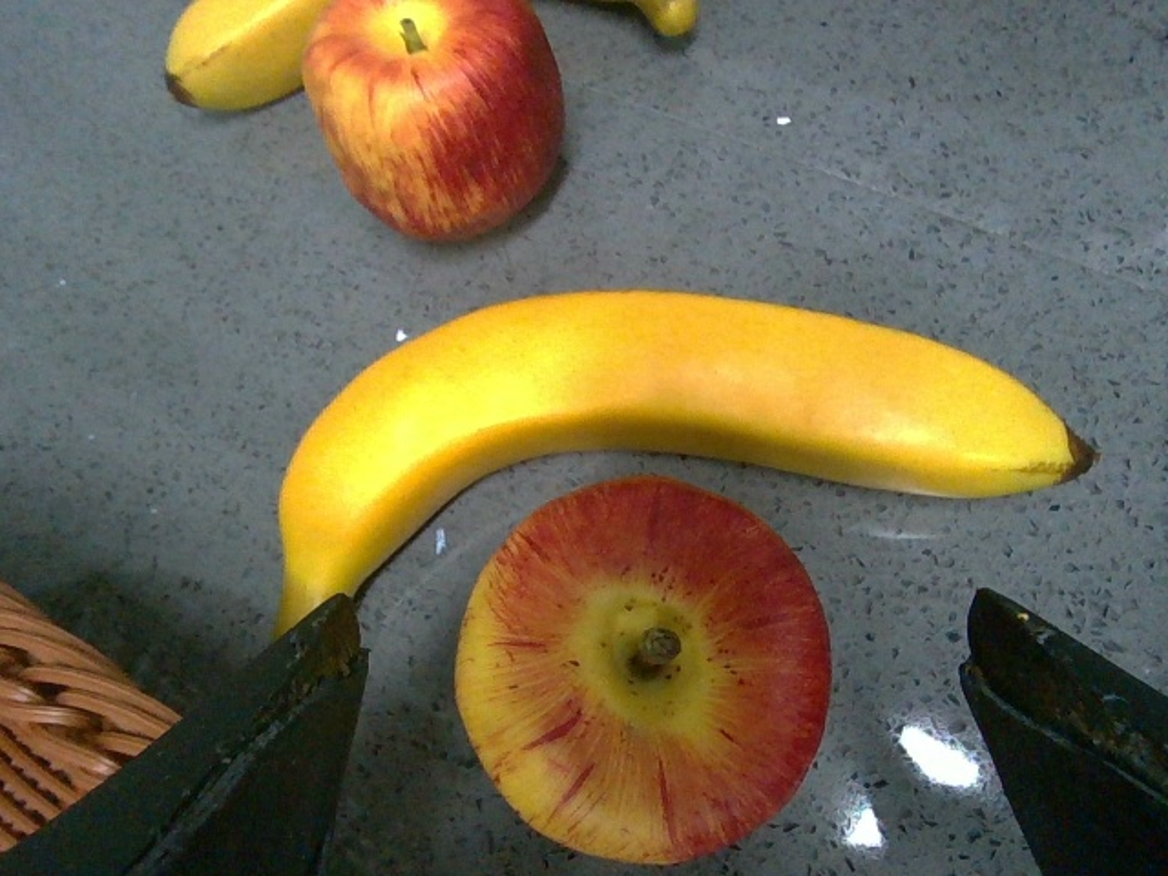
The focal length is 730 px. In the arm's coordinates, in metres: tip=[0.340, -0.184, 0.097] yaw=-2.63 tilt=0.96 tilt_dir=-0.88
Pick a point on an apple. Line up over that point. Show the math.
Apple: pixel (645, 718)
Where the gripper would land: (664, 628)
Error right in the picture ~ -0.003 m
Error up in the picture ~ -0.014 m
Picture right, in the arm's axes = (cos(yaw), sin(yaw)) = (cos(-2.63), sin(-2.63)) = (-0.872, -0.490)
Picture up, in the arm's axes = (-sin(yaw), cos(yaw)) = (0.490, -0.872)
Move = error right * picture right + error up * picture up = -0.003 * (-0.872, -0.490) + (-0.014) * (0.490, -0.872) = (-0.004, 0.014) m
New position = tip + move = (0.340, -0.184) + (-0.004, 0.014) = (0.336, -0.170) m
Distance to move = sqrt((-0.004)**2 + 0.014**2) = 0.015 m
Lined up already (within 0.02 m)? 0.015 < 0.02, so yes
